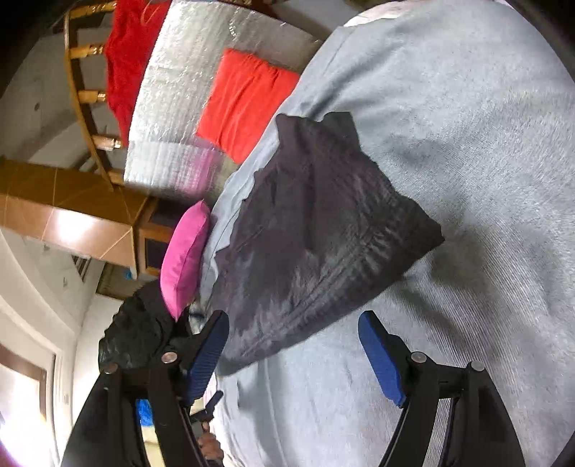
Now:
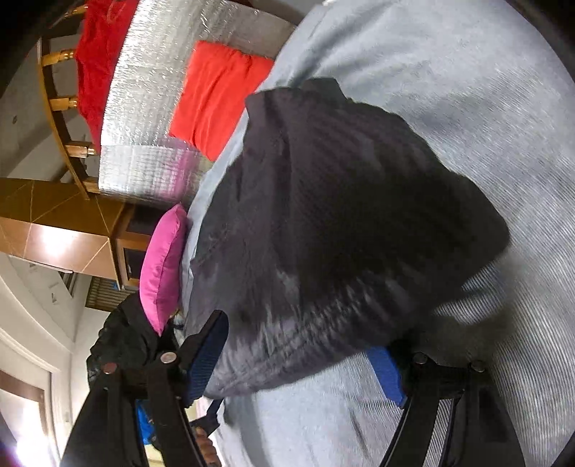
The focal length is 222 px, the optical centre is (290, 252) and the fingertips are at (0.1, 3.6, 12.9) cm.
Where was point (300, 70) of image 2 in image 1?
[323, 98]
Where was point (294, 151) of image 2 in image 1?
[318, 177]
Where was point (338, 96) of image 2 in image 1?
[351, 132]
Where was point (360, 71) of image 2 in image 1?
[368, 108]
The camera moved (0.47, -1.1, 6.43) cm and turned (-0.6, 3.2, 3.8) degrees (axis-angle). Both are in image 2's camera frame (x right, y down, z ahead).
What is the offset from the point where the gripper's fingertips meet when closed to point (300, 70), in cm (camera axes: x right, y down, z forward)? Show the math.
In image 1: (323, 98)
Lens distortion: too large to triangulate
Depth ≈ 20.1 cm
Right of the camera ≈ 1.2 cm
Down from the camera ≈ -22.2 cm
From the fingertips = (right, down, depth) - fingertips = (1.2, -22.2, 20.1) - (0.1, 3.6, 12.9) = (1.1, -25.8, 7.2) cm
Would the fingertips close on that exact spot? no
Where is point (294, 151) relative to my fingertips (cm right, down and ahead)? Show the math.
In image 1: (318, 177)
Lens distortion: small
Corrected for the turn = (318, 177) rotated by (0.6, -3.2, -3.8) degrees = (300, 173)
Disparity in y = 173 - 151 = 22 px
Pixels from centre = 173 - 252 = -79 px
Depth = (focal length × move down - pixels from centre × move ahead) / disparity = (222 × (-1.1) - (-79) × 6.43) / 22 = (-244.2 - (-507.97)) / 22 = 263.77 / 22 = 12.0 cm
Right of the camera ≈ 0.2 cm
Down from the camera ≈ -5.9 cm
From the fingertips = (right, down, depth) - fingertips = (0.2, -5.9, 12.0) - (0.1, 3.6, 12.9) = (0.1, -9.5, -0.9) cm
Would the fingertips close on that exact spot? no
